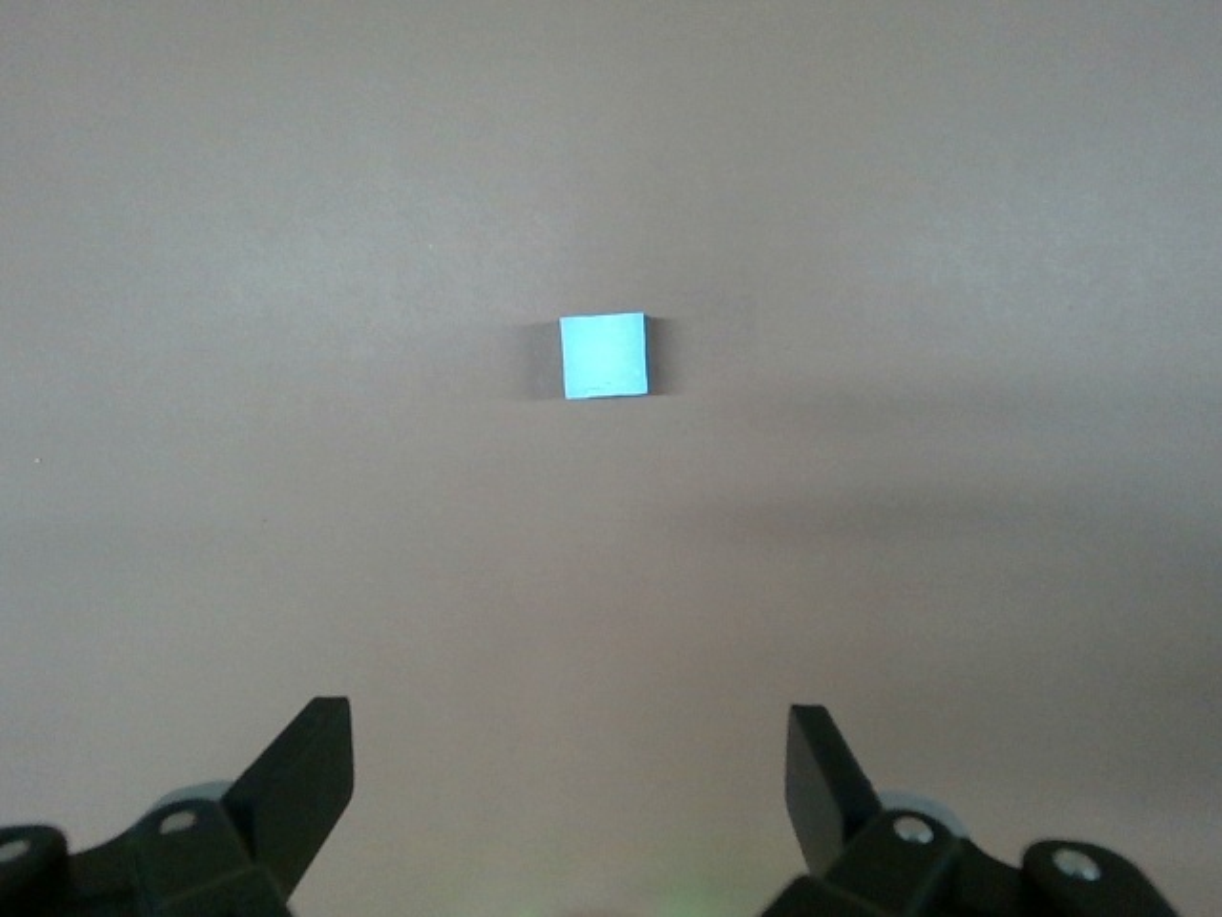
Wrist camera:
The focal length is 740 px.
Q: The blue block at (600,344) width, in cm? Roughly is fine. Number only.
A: 6
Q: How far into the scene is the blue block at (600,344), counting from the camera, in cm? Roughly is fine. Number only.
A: 54
